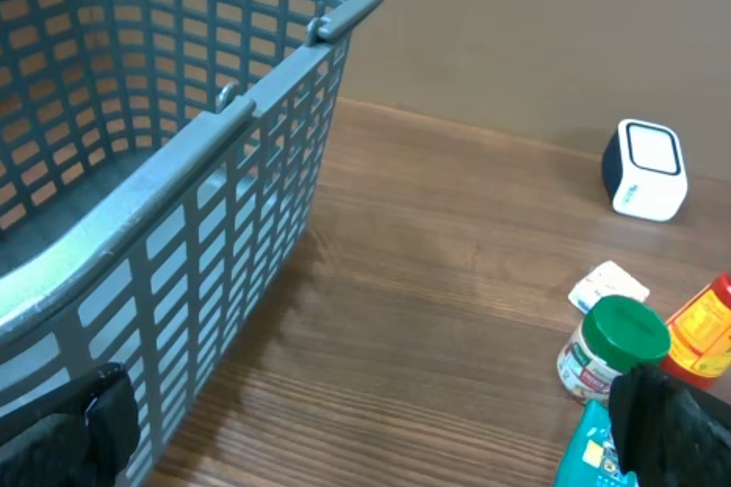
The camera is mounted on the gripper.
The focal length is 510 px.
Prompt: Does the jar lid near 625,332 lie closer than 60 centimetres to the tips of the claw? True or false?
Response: True.

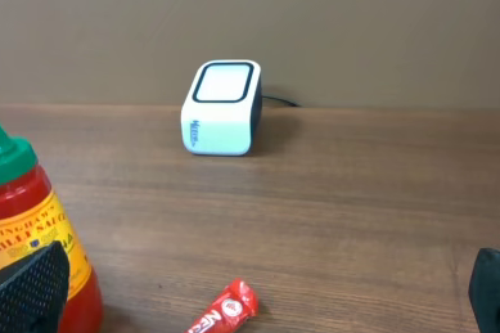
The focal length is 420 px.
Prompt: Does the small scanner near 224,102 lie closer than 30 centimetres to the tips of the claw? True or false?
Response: False.

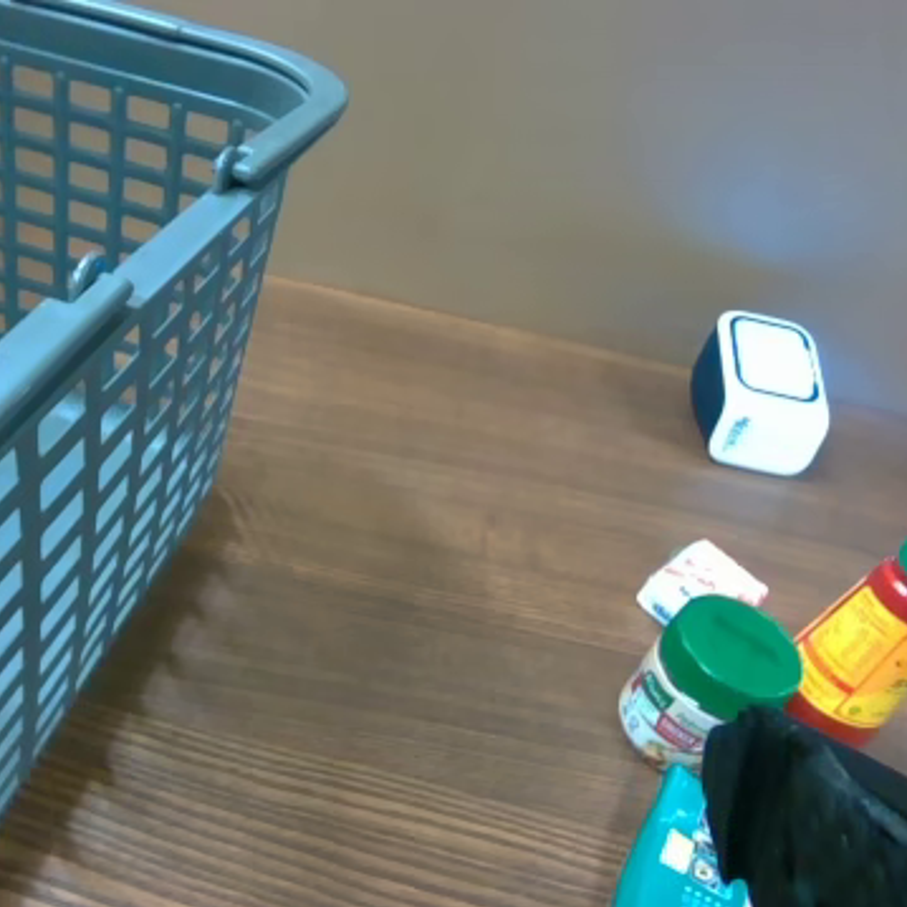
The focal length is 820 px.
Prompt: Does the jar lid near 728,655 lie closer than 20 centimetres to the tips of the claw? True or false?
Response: False.

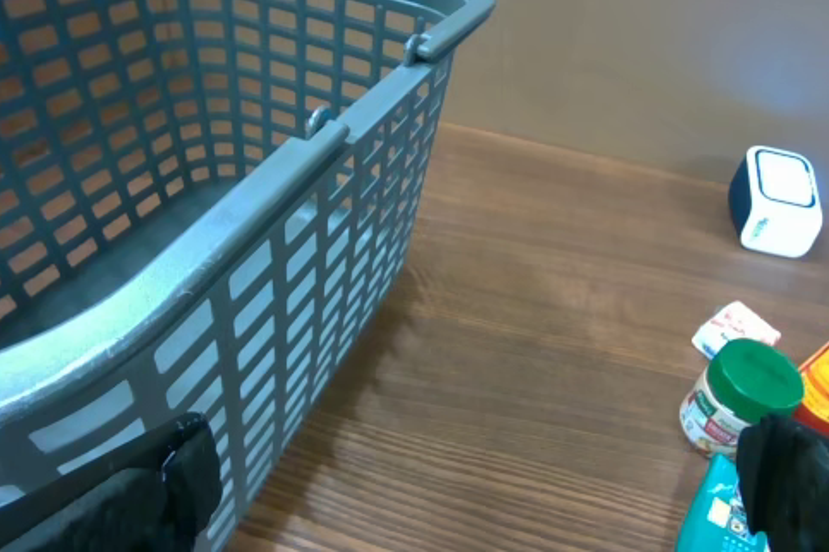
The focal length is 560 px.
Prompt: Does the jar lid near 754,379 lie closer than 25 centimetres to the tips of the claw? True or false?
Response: False.

